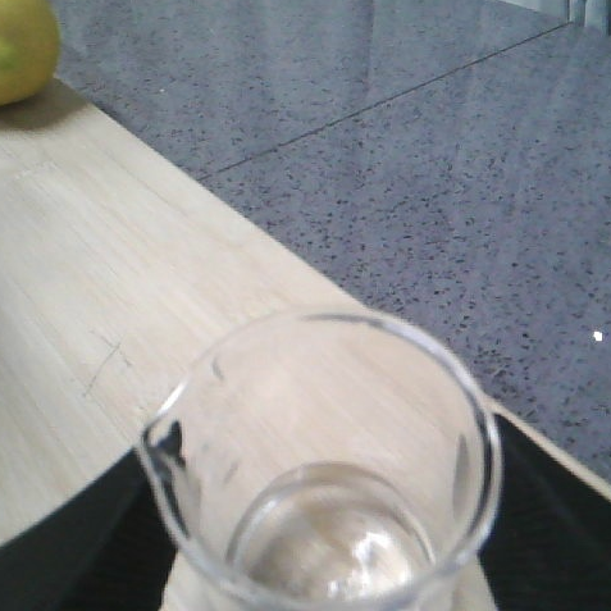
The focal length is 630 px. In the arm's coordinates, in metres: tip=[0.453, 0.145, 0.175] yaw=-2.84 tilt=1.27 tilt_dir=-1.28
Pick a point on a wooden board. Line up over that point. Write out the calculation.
Wooden board: pixel (82, 268)
Where the gripper would land: (339, 565)
Offset right in the image: about -0.085 m
Offset up in the image: about 0.102 m
Image right, in the arm's axes = (cos(yaw), sin(yaw)) = (cos(-2.84), sin(-2.84)) = (-0.955, -0.297)
Image up, in the arm's axes = (-sin(yaw), cos(yaw)) = (0.297, -0.955)
Move = offset right * image right + offset up * image up = -0.085 * (-0.955, -0.297) + 0.102 * (0.297, -0.955) = (0.111, -0.072) m
Goal = tip + move = (0.453, 0.145) + (0.111, -0.072) = (0.564, 0.073) m
Length of the move = sqrt(0.111^2 + (-0.072)^2) = 0.132 m
Lined up before moving (within 0.02 m)? 0.132 >= 0.02, so no
